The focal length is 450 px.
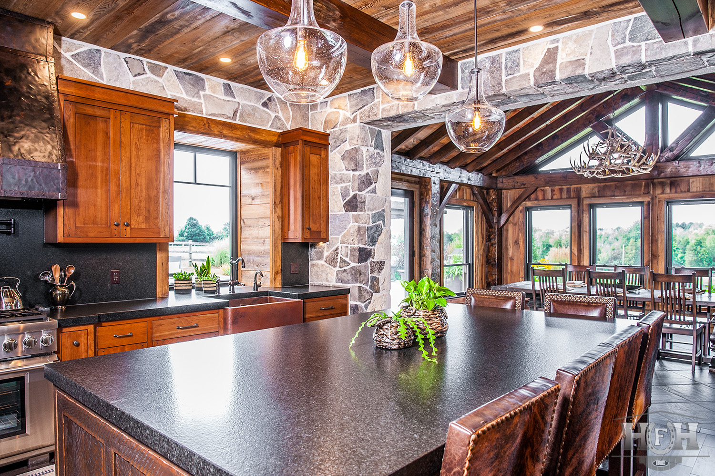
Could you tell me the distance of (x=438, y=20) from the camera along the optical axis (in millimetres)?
2922

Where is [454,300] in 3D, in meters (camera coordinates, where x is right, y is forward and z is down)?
(1.65, 7.75, 1.07)

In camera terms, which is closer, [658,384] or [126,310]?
[126,310]

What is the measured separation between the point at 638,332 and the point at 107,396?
167cm

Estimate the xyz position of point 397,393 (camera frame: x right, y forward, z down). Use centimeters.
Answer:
(11, 127, 43)

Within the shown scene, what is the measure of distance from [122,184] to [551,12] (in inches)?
121

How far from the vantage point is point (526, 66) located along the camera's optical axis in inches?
131

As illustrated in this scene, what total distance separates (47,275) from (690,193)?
28.6ft

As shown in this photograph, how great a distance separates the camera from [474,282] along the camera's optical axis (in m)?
9.23

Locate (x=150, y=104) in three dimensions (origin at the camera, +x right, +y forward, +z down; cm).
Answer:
(-153, 334, -98)

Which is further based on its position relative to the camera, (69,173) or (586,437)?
(69,173)

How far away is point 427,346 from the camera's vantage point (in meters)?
1.84

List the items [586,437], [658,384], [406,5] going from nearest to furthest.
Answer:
[586,437], [406,5], [658,384]

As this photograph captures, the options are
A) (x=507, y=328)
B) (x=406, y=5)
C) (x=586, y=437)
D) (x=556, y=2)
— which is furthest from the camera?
(x=556, y=2)

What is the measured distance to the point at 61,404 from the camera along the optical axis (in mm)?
1521

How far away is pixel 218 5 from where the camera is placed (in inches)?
87.3

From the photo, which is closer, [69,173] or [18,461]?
[18,461]

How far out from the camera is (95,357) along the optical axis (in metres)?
1.68

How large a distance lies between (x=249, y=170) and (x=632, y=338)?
12.6ft

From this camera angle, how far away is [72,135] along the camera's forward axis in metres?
2.97

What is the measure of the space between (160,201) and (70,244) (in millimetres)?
672

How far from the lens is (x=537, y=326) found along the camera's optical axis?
223cm

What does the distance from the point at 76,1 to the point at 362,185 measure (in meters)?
2.62
